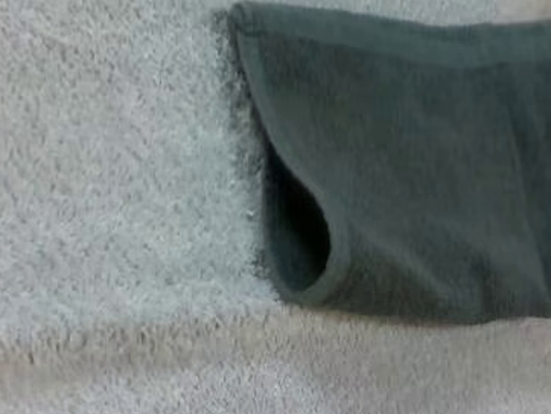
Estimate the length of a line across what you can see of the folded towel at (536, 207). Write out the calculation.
True size ≈ 14.5 cm
Endpoints: (513, 24), (550, 316)
Size in the image = √((550 - 513)² + (316 - 24)²) = 294 px
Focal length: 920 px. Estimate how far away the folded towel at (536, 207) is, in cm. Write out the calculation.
Depth = focal length · true size / size in the image = 920 · 14.5 / 294 = 45.4 cm
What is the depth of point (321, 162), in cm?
37.1
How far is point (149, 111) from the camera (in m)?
0.335
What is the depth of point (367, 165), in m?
0.385
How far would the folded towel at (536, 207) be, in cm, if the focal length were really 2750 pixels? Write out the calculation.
Depth = focal length · true size / size in the image = 2750 · 14.5 / 294 = 135.6 cm
